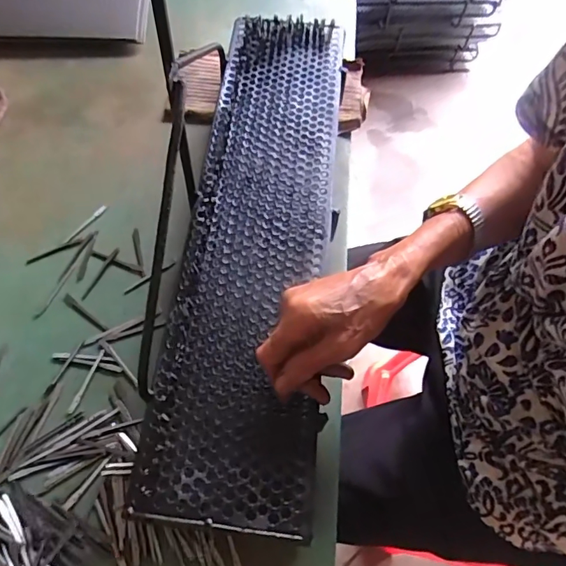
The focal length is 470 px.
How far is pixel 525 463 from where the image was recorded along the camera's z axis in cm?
43.5

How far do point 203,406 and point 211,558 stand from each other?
0.13 metres

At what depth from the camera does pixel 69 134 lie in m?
0.64

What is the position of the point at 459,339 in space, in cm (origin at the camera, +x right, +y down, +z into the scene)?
(18.4, 6.0, 51.3)

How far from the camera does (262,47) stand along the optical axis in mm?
609

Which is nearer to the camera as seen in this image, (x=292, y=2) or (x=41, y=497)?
(x=41, y=497)

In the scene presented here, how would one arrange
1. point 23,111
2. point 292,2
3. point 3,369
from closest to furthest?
point 3,369, point 23,111, point 292,2

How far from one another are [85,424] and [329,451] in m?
0.23

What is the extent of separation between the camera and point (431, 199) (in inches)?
61.12

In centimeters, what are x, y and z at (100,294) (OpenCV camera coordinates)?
(-20.2, 1.3, 50.9)

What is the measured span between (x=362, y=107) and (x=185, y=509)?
54.1 cm

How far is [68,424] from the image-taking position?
43.8cm

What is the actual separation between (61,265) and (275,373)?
0.31m

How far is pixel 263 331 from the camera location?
0.43m

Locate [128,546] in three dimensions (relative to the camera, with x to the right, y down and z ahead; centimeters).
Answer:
(-13.2, 22.5, 39.2)

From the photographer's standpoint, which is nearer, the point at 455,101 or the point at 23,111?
the point at 23,111

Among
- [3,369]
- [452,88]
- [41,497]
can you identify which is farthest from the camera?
[452,88]

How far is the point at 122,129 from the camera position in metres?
0.65

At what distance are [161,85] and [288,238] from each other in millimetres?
334

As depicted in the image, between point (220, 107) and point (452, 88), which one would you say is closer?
point (220, 107)

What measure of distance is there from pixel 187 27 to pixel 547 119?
58.1 cm

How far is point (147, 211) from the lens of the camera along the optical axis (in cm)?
56.6

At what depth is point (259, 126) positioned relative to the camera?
55.3cm
